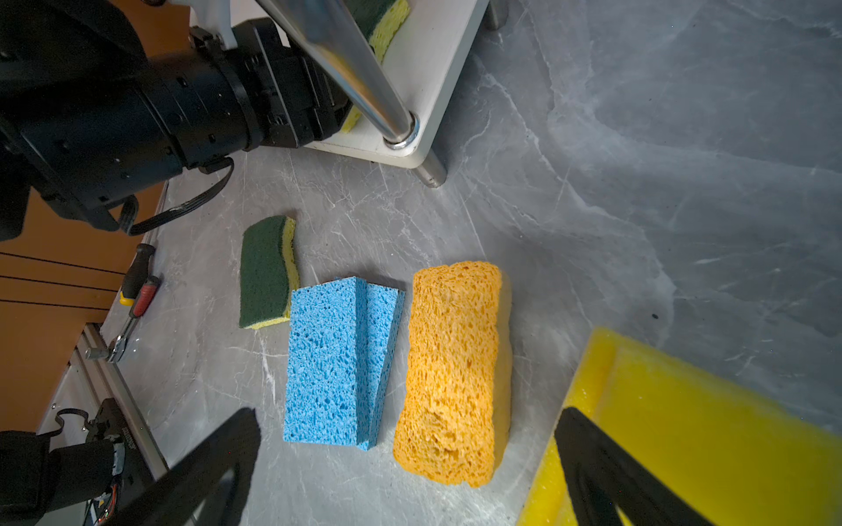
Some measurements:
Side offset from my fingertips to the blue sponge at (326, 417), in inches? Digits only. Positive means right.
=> -2.6
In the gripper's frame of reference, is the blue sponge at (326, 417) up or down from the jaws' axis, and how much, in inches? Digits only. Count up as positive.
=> -4.9
